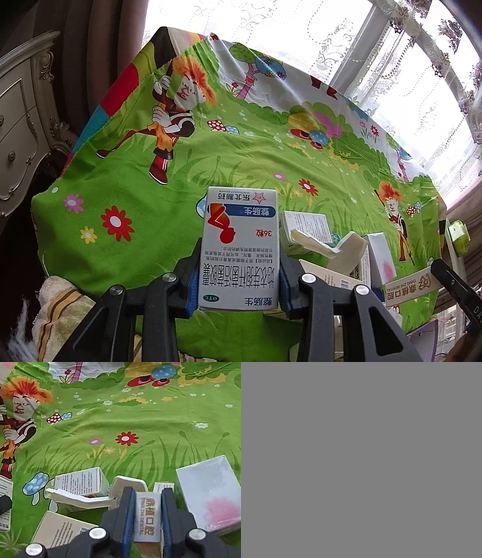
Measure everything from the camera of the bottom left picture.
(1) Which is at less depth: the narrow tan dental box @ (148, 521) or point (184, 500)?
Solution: The narrow tan dental box @ (148, 521) is closer.
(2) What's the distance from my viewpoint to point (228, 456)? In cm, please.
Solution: It's about 27.1 cm away.
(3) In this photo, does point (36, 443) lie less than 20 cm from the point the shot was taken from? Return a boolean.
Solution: false
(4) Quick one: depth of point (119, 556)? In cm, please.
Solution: About 7.0 cm from the camera.
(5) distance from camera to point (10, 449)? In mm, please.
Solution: 389 mm.
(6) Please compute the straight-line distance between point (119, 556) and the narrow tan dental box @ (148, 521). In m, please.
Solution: About 0.033 m apart.
